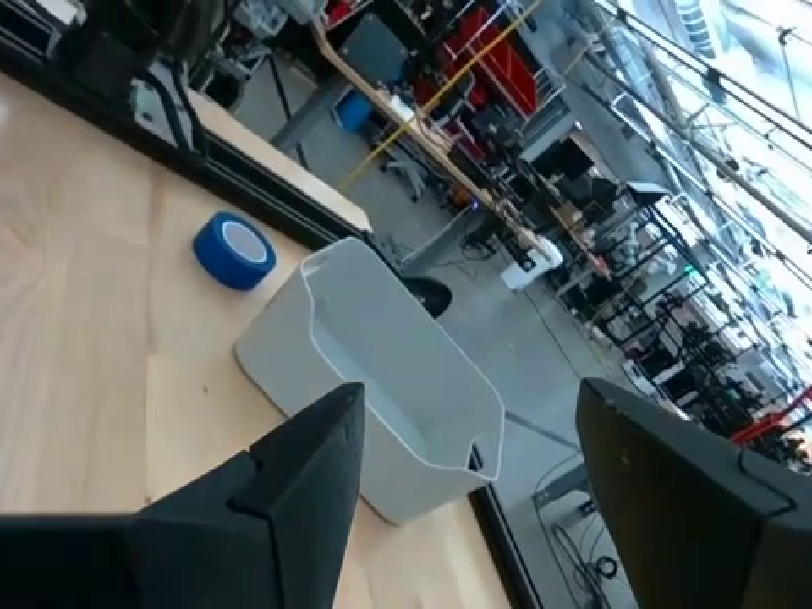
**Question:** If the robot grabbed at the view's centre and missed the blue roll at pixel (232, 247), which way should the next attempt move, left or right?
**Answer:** Left

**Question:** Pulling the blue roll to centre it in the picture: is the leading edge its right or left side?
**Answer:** Right

